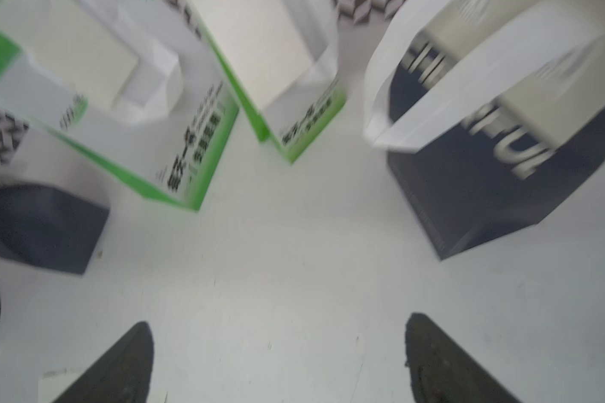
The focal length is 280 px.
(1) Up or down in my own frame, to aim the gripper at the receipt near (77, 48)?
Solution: Up
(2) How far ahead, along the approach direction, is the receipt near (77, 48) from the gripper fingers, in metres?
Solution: 0.245 metres
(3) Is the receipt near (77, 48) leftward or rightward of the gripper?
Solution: Left
